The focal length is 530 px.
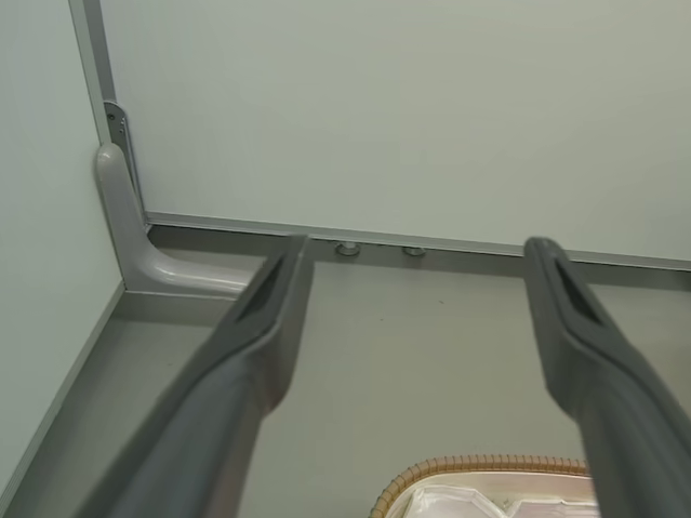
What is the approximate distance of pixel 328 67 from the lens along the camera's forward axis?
0.597 m

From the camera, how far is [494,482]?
1.417 feet

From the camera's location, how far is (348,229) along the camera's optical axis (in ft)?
2.458

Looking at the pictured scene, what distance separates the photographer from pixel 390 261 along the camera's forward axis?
0.832 metres

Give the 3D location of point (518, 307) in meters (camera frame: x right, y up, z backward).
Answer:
(0.259, -0.072, -0.766)

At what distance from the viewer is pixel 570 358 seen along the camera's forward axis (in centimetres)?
8.0

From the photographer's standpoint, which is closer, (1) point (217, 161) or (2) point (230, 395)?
(2) point (230, 395)

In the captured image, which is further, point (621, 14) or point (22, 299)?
point (621, 14)

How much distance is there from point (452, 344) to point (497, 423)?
12.3 centimetres

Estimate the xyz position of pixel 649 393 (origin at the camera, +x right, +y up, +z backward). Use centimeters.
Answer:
(4.1, -1.8, -6.8)

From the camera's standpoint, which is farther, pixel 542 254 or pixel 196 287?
pixel 196 287

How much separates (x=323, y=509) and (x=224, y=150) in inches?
16.88

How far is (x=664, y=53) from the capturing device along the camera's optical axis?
0.562 m

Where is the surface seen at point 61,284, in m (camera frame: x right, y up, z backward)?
(-0.255, -0.022, -0.502)

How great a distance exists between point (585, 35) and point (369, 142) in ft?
0.927

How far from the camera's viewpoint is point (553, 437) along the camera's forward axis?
0.611 meters

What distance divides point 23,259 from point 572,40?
58.1 centimetres

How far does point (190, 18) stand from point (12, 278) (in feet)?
1.049

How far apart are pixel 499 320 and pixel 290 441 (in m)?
0.338

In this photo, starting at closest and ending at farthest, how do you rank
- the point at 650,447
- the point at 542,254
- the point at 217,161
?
the point at 650,447 → the point at 542,254 → the point at 217,161

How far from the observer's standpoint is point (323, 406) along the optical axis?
2.071 ft

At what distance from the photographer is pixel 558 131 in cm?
63.3

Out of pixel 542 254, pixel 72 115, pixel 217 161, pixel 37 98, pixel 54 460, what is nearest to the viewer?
pixel 542 254
